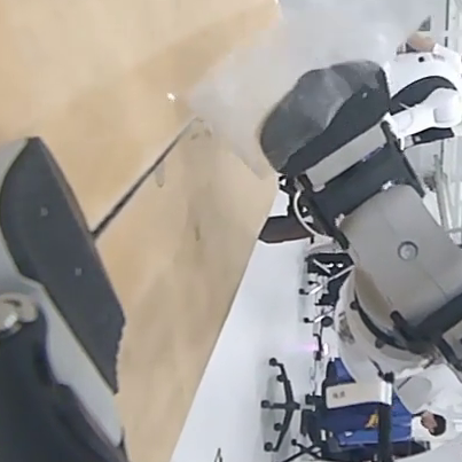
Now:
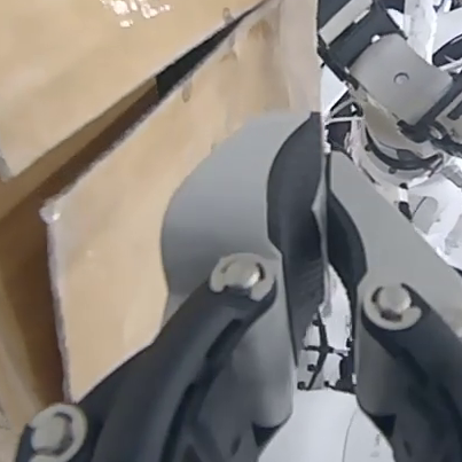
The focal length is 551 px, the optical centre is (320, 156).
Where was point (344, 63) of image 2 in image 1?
moved
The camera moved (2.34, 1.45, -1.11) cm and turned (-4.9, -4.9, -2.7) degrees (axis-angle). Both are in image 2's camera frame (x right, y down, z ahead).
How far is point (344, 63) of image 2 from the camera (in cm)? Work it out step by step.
In image 1: it moved, so can't triangulate
Depth by eye ≈ 33.1 cm
